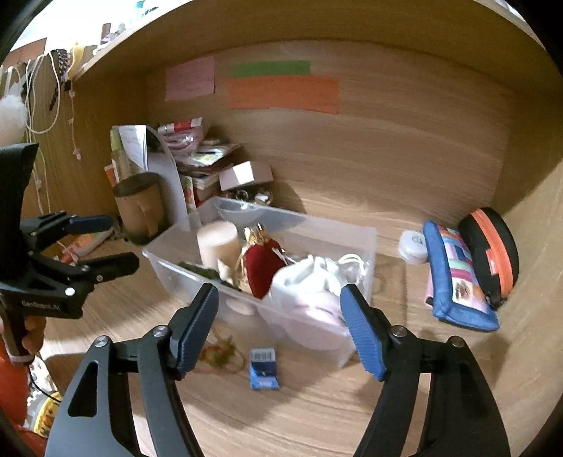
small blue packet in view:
yes
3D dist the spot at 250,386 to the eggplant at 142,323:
not in the image
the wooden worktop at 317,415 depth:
149 mm
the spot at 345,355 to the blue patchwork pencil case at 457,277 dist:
179 mm
